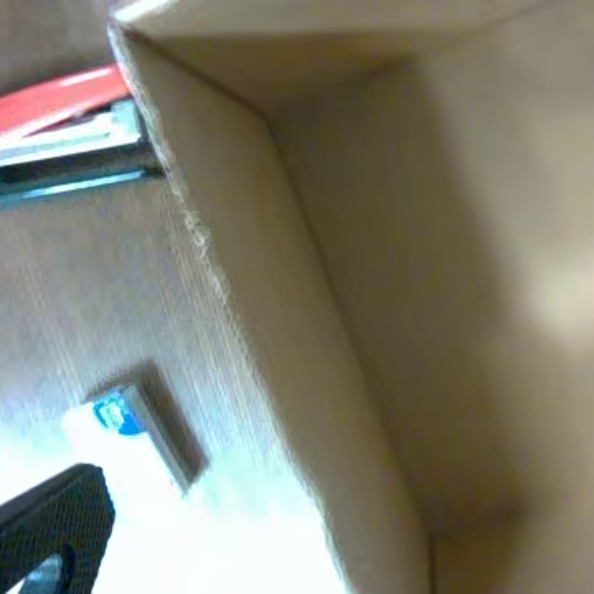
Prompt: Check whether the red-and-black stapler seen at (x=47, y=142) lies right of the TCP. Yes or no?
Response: no

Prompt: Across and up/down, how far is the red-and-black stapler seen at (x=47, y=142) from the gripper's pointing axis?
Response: left: 11.6 centimetres / up: 4.2 centimetres

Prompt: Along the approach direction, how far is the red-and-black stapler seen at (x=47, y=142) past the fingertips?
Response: around 12.4 centimetres

